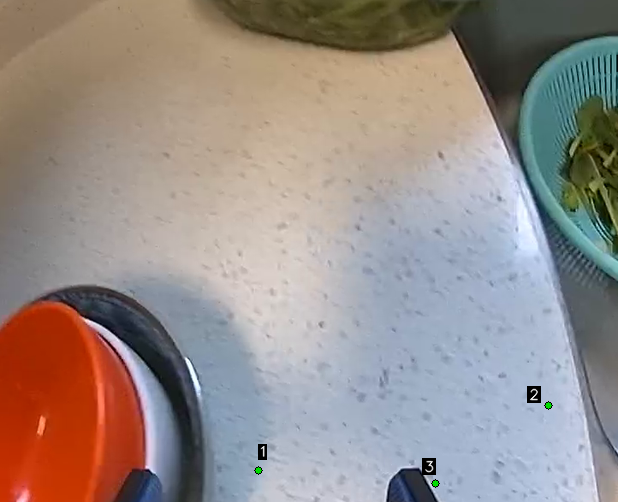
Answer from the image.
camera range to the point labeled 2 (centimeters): 17.9
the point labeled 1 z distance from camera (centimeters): 20.4
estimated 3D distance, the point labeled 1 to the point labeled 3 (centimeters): 7.4
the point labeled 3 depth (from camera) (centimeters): 18.0
